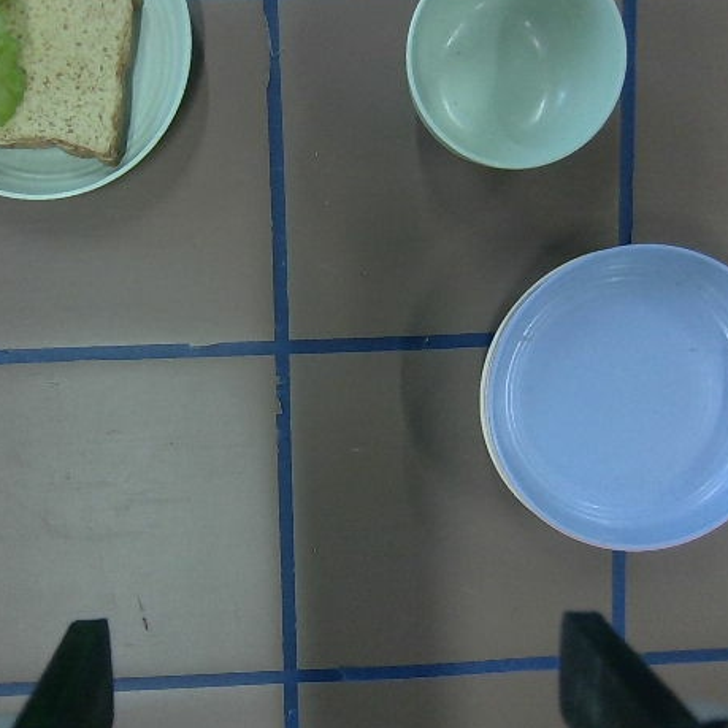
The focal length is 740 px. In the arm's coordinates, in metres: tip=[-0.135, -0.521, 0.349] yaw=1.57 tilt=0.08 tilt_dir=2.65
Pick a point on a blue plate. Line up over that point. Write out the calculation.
Blue plate: at (630, 375)
Spot straight below the gripper: (277, 429)
Error right in the image ≈ 0.246 m
Error up in the image ≈ 0.034 m
Image right, in the arm's axes = (cos(yaw), sin(yaw)) = (cos(1.57), sin(1.57)) = (0.001, 1.000)
Image up, in the arm's axes = (-sin(yaw), cos(yaw)) = (-1.000, 0.001)
Move = error right · image right + error up · image up = 0.246 · (0.001, 1.000) + 0.034 · (-1.000, 0.001) = (-0.034, 0.246) m
Goal = tip + move = (-0.135, -0.521) + (-0.034, 0.246) = (-0.169, -0.275) m
Distance to move = √((-0.034)² + 0.246²) = 0.248 m
Lined up before moving (within 0.02 m)? 0.248 ≥ 0.02, so no
